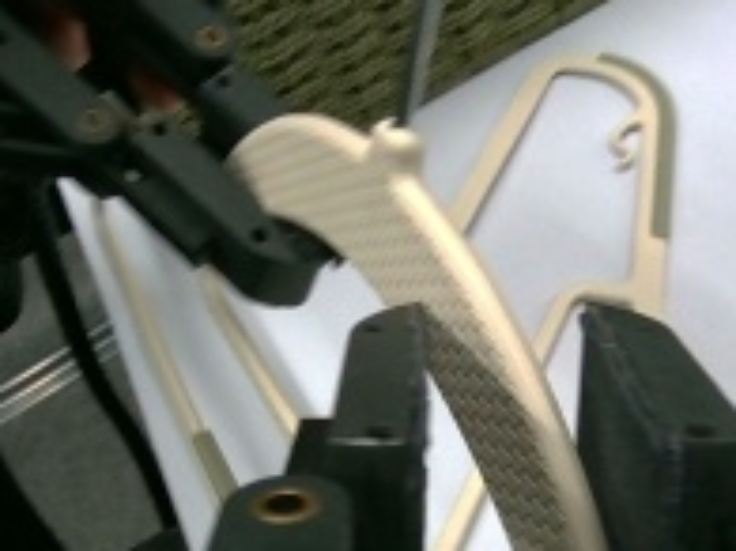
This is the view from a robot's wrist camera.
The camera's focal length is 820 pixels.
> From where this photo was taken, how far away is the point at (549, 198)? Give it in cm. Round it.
31 cm
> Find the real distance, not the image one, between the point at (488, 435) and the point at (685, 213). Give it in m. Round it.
0.20 m
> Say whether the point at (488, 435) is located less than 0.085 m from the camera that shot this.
no
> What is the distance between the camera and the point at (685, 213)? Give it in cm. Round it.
28 cm
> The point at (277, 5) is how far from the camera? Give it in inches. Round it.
13 in
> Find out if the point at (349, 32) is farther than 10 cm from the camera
yes
